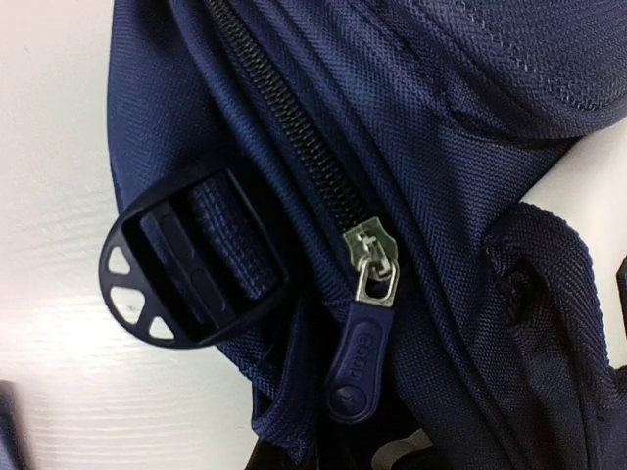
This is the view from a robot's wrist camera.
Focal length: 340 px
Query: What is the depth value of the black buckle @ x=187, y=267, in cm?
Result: 8.6 cm
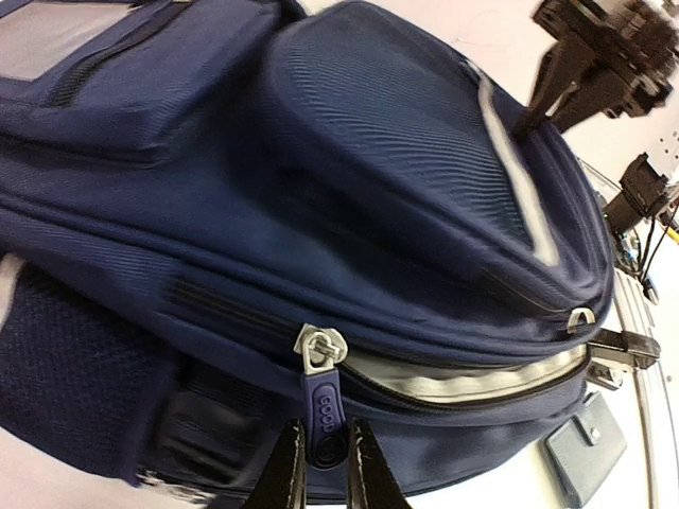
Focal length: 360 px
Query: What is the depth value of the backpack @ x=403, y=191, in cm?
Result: 8.9 cm
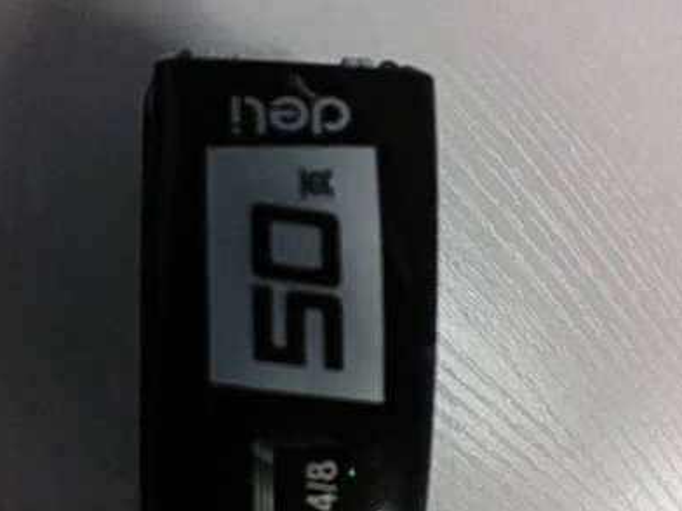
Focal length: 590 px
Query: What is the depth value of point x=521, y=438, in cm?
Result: 11.3 cm
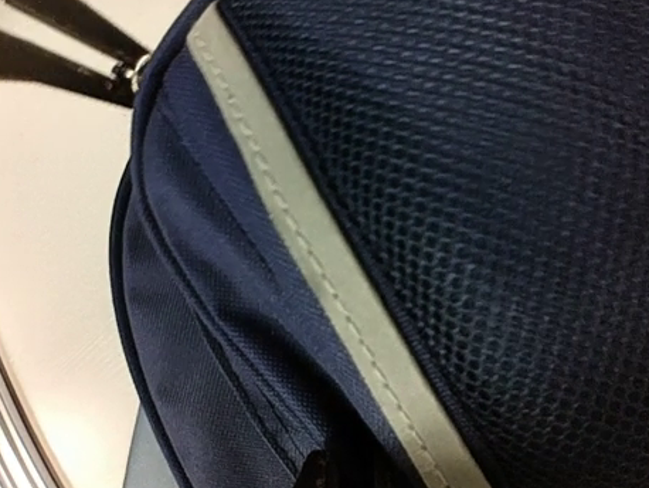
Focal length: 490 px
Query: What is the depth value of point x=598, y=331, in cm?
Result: 6.3 cm
